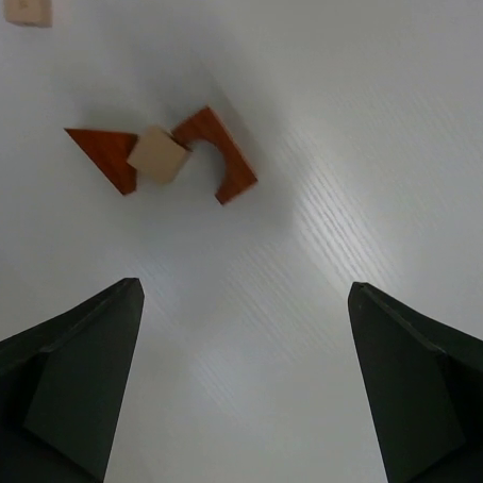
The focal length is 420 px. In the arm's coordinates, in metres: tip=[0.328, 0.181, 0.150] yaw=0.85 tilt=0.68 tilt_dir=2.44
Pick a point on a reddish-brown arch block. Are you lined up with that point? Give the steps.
Reddish-brown arch block: at (202, 127)
Spot straight below the gripper: (245, 224)
Offset right in the picture ~ -0.027 m
Offset up in the picture ~ 0.068 m
Picture right, in the arm's axes = (cos(yaw), sin(yaw)) = (cos(0.85), sin(0.85)) = (0.660, 0.751)
Picture up, in the arm's axes = (-sin(yaw), cos(yaw)) = (-0.751, 0.660)
Move = offset right * picture right + offset up * picture up = -0.027 * (0.660, 0.751) + 0.068 * (-0.751, 0.660) = (-0.069, 0.025) m
New position = tip + move = (0.328, 0.181) + (-0.069, 0.025) = (0.259, 0.206) m
Length of the move = sqrt((-0.069)**2 + 0.025**2) = 0.073 m
Lined up (within 0.02 m)? 0.073 >= 0.02, so no
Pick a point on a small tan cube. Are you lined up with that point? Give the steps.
Small tan cube: at (157, 156)
Spot straight below the gripper: (245, 224)
Offset right in the picture ~ -0.056 m
Offset up in the picture ~ 0.049 m
Picture right, in the arm's axes = (cos(yaw), sin(yaw)) = (cos(0.85), sin(0.85)) = (0.660, 0.751)
Picture up, in the arm's axes = (-sin(yaw), cos(yaw)) = (-0.751, 0.660)
Move = offset right * picture right + offset up * picture up = -0.056 * (0.660, 0.751) + 0.049 * (-0.751, 0.660) = (-0.074, -0.010) m
New position = tip + move = (0.328, 0.181) + (-0.074, -0.010) = (0.254, 0.171) m
Length of the move = sqrt((-0.074)**2 + (-0.010)**2) = 0.075 m
Lined up (within 0.02 m)? 0.075 >= 0.02, so no
